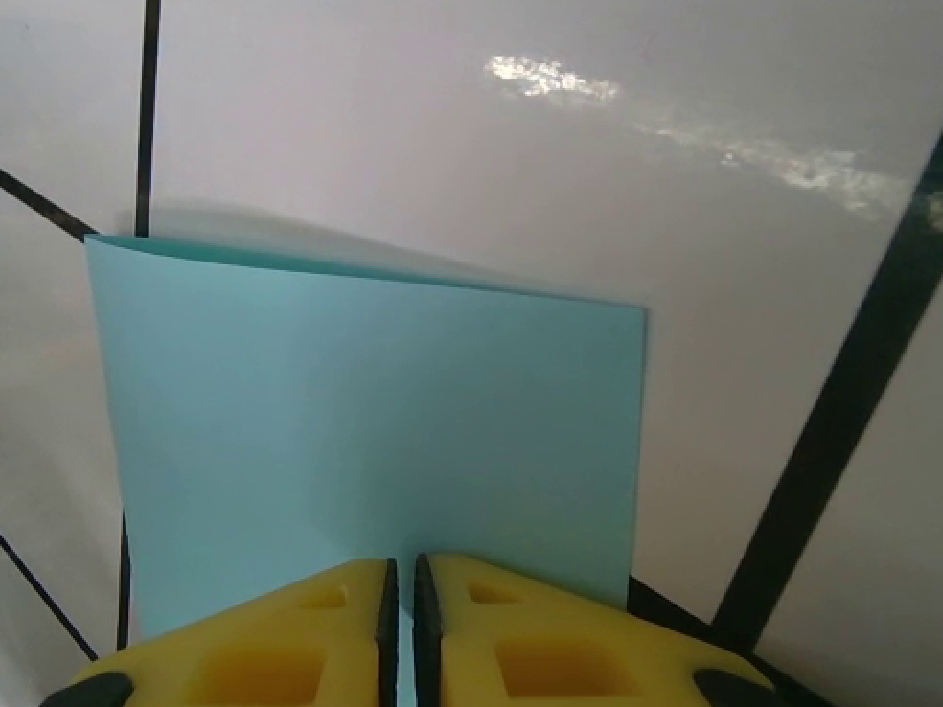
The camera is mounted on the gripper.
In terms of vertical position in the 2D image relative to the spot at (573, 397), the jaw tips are further down.
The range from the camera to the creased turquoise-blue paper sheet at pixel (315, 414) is 102 mm.
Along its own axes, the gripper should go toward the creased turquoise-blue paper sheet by 13 mm left and 15 mm up.
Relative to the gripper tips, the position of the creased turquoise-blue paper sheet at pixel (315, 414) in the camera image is higher.
